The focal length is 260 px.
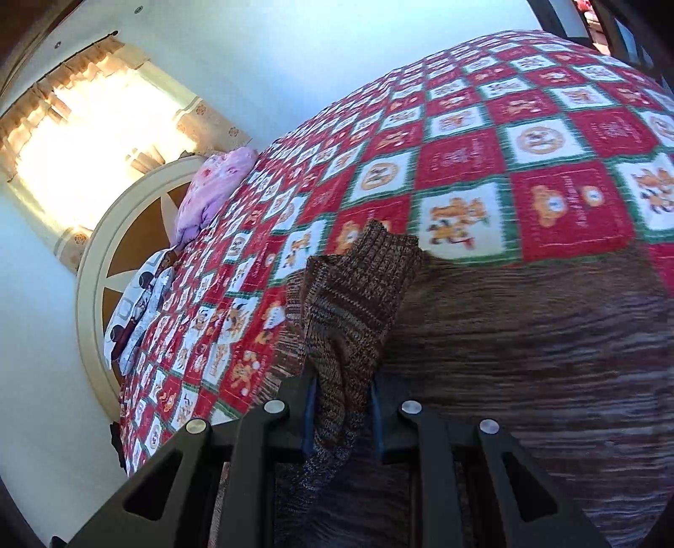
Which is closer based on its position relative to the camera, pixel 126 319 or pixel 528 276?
pixel 528 276

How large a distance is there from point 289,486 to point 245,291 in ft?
0.896

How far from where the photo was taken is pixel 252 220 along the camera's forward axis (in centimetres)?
50.6

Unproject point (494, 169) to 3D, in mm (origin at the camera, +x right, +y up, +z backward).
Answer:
(118, 93, -156)

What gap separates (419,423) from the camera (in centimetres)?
6.4

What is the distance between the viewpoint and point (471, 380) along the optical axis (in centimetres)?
9.9

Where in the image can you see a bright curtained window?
(84, 139)

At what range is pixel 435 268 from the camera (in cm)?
14.9

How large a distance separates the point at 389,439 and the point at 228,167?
1.340 meters

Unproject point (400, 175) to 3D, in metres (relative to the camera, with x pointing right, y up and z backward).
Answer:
(0.059, 0.112, -0.229)

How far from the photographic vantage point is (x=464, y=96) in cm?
24.2

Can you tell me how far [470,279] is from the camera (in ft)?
0.431

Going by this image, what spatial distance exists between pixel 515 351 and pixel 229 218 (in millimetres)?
776

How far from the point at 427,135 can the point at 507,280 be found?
8.23 inches

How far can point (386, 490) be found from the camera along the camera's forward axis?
92 mm

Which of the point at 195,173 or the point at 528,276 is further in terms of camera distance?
the point at 195,173

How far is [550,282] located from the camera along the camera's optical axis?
0.320 feet
